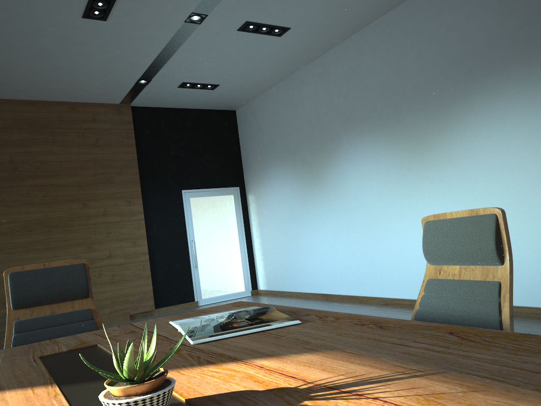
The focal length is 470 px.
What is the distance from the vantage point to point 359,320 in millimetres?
1582

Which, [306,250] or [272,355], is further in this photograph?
[306,250]

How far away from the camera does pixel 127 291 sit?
25.9ft

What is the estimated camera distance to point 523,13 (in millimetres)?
4463

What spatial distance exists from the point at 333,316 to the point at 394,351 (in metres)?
0.55

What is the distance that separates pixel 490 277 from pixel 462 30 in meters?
4.24

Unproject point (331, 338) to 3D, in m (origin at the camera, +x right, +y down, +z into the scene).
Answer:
(0.18, 0.33, 1.37)

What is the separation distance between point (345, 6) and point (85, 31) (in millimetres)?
3043

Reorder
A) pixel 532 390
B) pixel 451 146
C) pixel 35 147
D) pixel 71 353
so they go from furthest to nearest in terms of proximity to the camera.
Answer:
pixel 35 147
pixel 451 146
pixel 71 353
pixel 532 390

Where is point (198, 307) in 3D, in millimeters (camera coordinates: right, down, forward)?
(-1286, 1495, 8405)

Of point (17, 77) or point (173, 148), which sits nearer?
point (17, 77)

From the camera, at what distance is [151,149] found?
8435 millimetres

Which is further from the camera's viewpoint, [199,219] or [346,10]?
[199,219]

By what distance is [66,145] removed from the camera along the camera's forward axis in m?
7.60

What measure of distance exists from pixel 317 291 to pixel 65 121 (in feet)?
16.3

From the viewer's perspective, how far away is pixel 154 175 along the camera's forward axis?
8.42 metres

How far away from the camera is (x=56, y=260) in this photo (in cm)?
737

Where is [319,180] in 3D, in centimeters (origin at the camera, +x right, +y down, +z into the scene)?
(77, -69, 734)

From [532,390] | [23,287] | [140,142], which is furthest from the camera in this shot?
[140,142]

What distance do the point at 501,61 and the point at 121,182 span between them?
5950 mm

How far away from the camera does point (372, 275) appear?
6533 millimetres

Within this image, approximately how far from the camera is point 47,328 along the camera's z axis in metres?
2.31

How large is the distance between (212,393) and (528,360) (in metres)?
0.66
